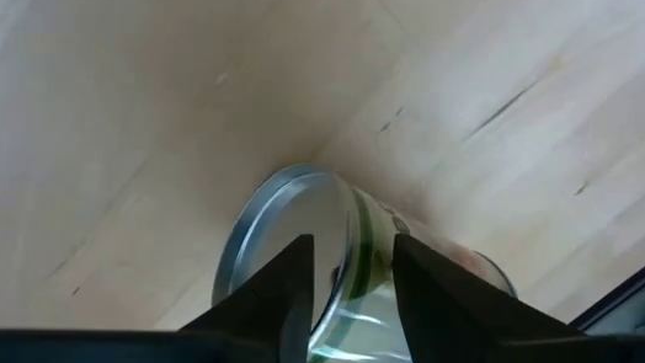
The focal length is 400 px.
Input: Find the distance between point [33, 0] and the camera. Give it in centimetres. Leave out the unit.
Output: 9.5
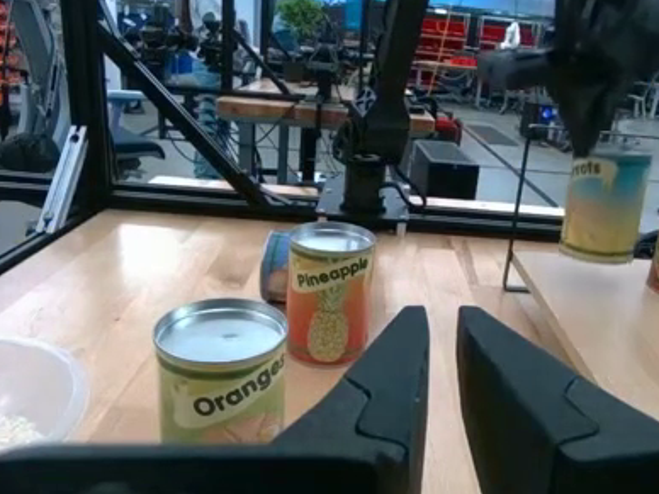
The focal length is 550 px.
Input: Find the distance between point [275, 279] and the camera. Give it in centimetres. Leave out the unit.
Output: 50.9
